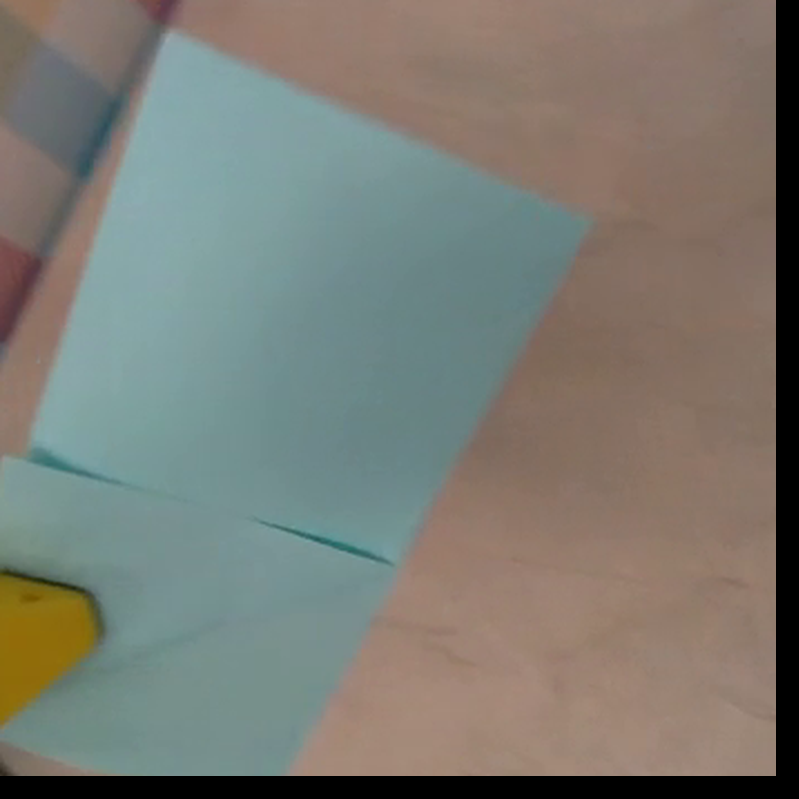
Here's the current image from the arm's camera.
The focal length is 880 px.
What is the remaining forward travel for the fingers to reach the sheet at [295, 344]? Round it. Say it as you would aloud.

eleven centimetres

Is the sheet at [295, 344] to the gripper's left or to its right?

left

